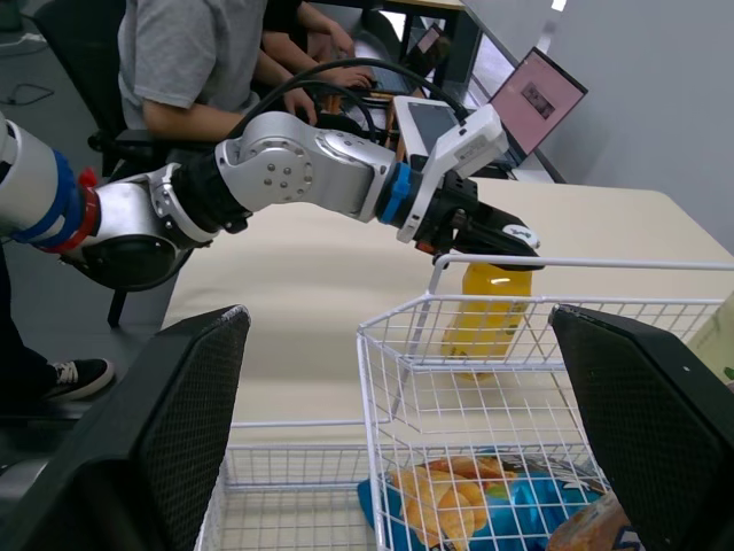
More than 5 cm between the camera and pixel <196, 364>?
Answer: Yes
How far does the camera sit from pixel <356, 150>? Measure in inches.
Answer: 13.6 in
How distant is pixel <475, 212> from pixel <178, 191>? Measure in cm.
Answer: 23.4 cm
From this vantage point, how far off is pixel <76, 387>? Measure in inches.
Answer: 43.8 in
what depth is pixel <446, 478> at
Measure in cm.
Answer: 29.9 cm
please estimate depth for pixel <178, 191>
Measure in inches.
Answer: 13.7 in
